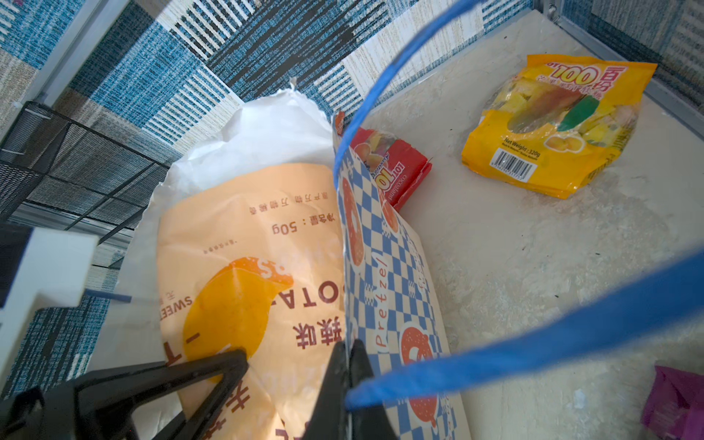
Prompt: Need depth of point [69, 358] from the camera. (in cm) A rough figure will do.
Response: ~62 cm

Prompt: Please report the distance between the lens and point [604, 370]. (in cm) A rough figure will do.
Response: ~23 cm

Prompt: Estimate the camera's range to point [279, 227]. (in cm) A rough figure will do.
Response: ~18 cm

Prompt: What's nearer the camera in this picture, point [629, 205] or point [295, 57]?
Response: point [629, 205]

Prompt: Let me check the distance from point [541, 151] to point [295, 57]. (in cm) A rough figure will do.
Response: ~43 cm

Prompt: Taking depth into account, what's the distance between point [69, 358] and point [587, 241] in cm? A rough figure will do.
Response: ~106 cm

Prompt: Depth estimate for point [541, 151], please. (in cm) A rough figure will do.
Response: ~29 cm

